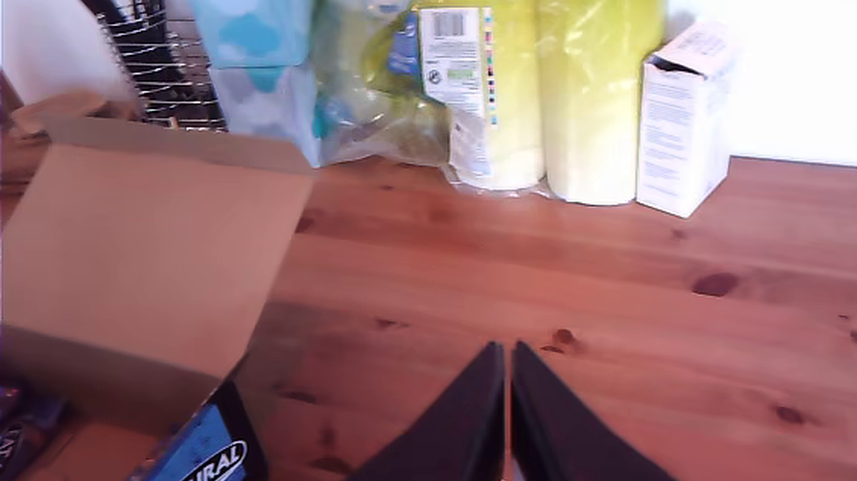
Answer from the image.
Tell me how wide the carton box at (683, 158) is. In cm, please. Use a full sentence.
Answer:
The real width of the carton box at (683, 158) is roughly 7.7cm.
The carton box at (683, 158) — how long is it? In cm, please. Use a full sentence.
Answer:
The actual length of the carton box at (683, 158) is close to 17.4cm.
